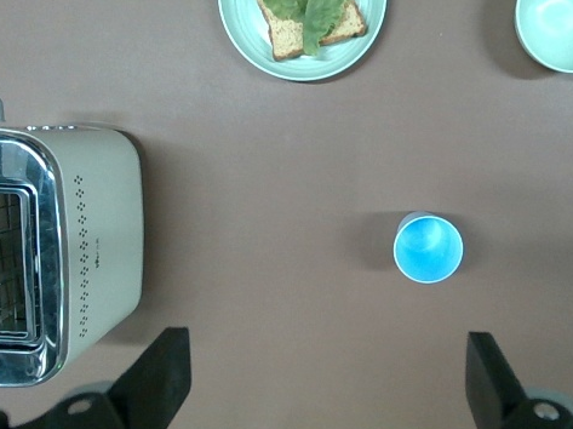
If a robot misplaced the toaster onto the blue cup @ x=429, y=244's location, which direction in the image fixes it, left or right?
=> left
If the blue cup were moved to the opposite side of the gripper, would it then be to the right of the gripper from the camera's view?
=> no
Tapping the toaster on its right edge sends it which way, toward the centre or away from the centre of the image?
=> away from the centre
